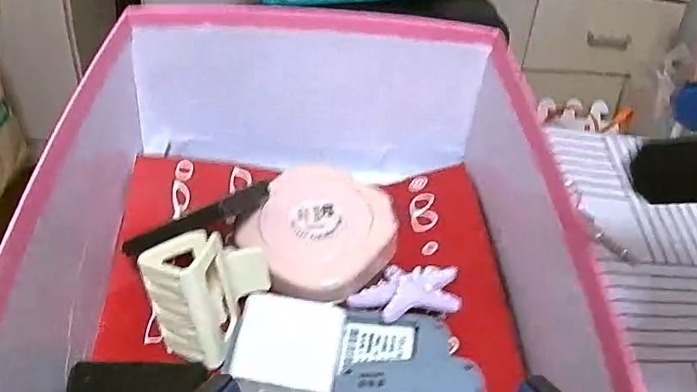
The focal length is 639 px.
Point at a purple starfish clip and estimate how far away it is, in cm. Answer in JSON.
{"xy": [405, 289], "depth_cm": 29.0}
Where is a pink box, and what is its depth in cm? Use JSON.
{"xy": [568, 276], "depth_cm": 23.0}
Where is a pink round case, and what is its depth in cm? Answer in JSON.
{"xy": [326, 234], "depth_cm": 30.5}
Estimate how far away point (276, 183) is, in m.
0.327
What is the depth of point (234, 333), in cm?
26.2
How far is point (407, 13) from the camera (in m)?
0.868
